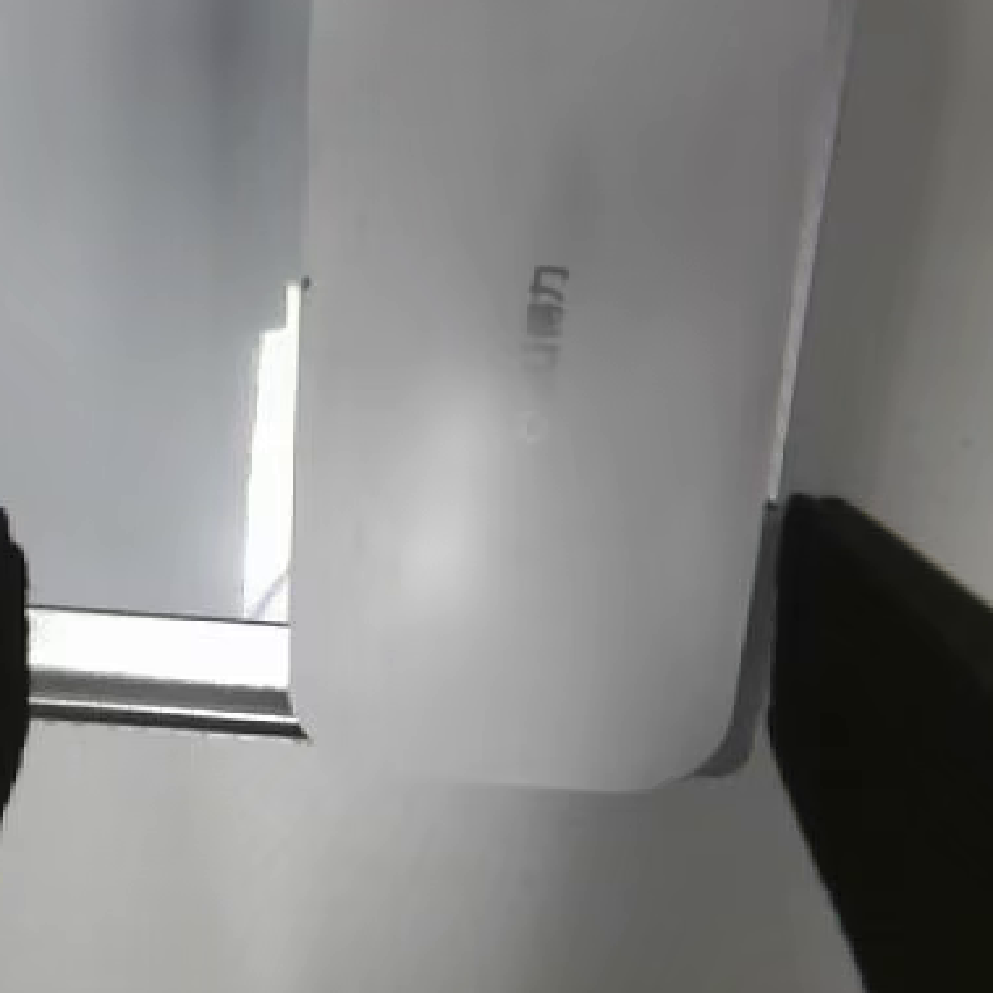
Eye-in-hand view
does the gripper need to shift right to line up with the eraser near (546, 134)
yes
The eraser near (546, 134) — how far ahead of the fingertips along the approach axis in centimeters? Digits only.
5.5
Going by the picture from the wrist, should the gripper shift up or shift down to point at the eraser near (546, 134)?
up
